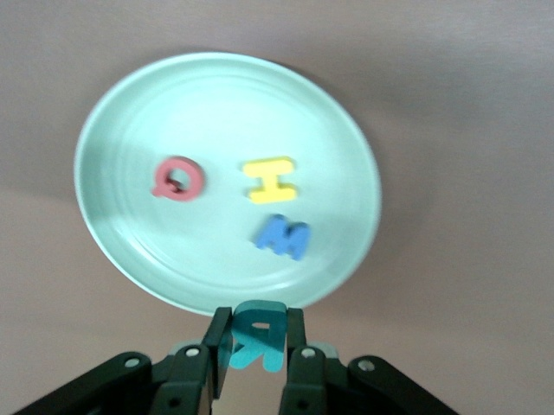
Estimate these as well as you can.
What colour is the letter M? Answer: Blue.
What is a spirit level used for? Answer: It is used to check whether a surface is perfectly horizontal or vertical.
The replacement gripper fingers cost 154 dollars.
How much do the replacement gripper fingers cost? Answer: 154 dollars.
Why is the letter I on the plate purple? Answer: It isn't purple; it's yellow.
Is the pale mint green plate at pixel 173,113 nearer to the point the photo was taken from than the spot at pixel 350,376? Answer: No
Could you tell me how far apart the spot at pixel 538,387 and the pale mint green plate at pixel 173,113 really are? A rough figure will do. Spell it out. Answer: Forty-seven centimetres
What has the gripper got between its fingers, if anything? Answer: It is holding a teal piece shaped like a letter R.
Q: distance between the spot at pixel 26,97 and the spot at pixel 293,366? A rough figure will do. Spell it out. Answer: Twenty-three centimetres
